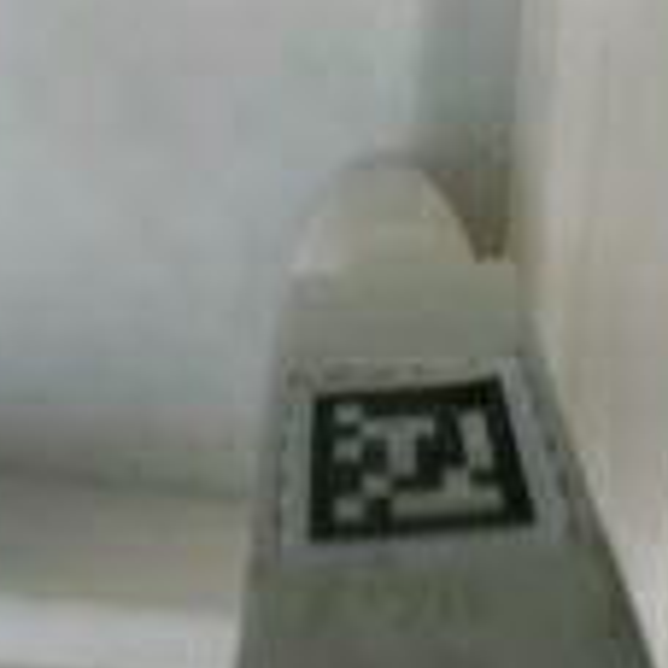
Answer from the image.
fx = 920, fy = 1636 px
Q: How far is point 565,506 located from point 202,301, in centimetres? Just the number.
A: 8.4
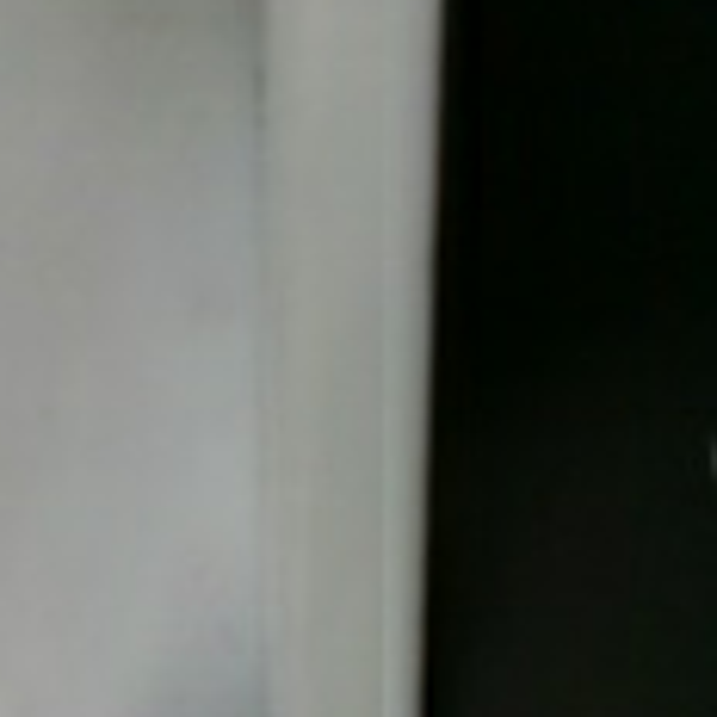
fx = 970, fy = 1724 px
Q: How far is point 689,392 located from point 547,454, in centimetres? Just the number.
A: 1.4
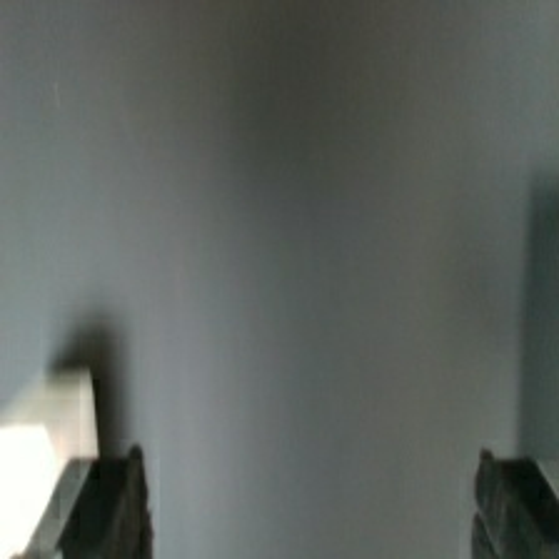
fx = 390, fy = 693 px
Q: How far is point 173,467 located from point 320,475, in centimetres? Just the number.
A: 5.9
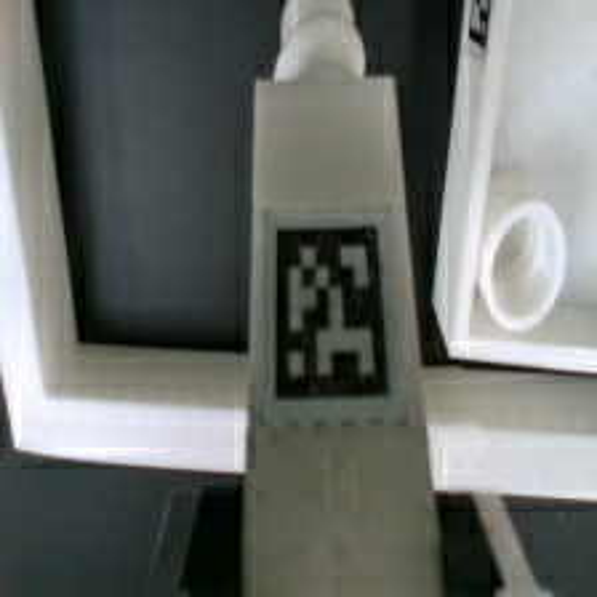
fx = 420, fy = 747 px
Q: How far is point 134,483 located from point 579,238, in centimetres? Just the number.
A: 24.3
